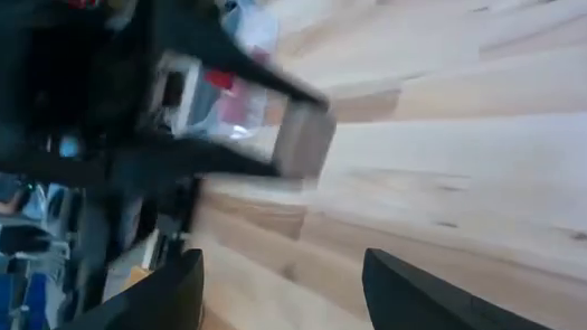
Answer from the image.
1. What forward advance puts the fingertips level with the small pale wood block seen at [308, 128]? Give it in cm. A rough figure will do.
7 cm.
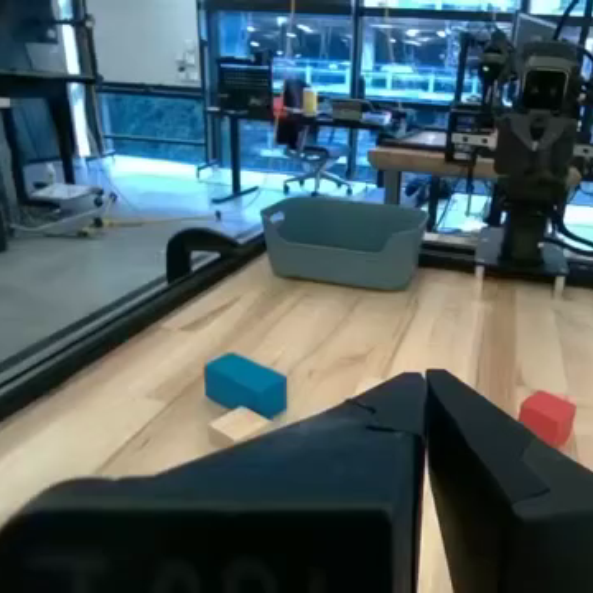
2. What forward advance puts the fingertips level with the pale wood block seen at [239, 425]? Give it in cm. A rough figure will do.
22 cm.
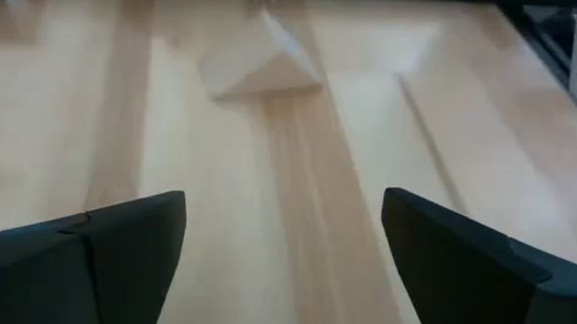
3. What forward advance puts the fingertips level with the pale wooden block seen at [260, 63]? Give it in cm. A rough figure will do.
10 cm.
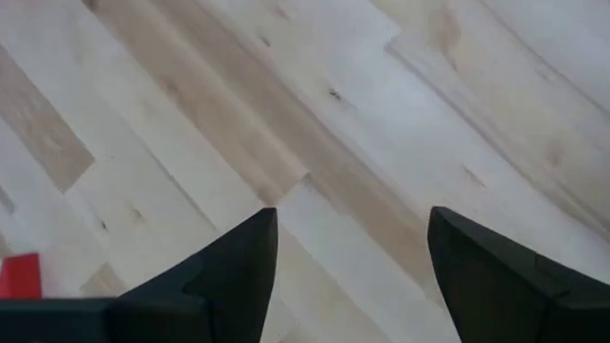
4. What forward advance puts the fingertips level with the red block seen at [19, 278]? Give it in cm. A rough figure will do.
16 cm.
